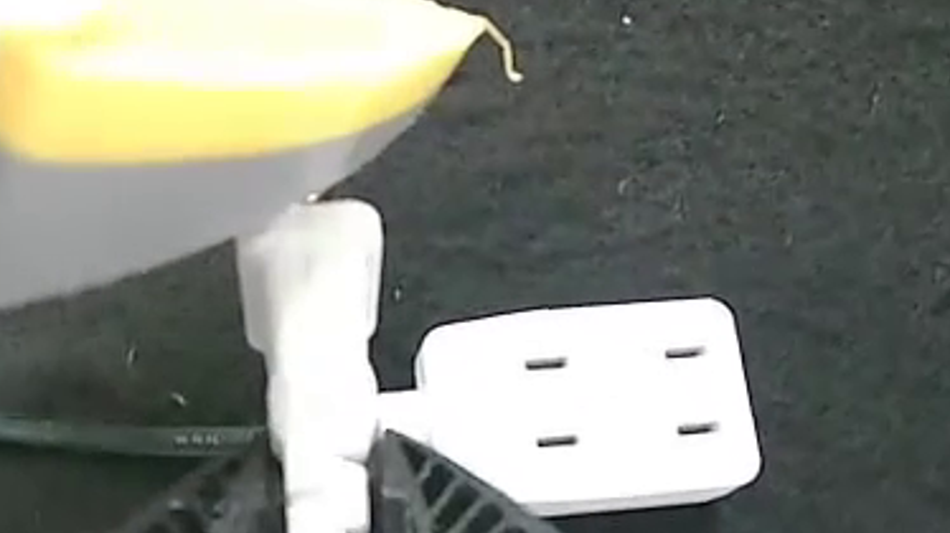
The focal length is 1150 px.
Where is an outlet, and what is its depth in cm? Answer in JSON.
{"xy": [593, 409], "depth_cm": 17.1}
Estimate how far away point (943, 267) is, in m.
0.20
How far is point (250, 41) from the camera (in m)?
0.09
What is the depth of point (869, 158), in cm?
20.8
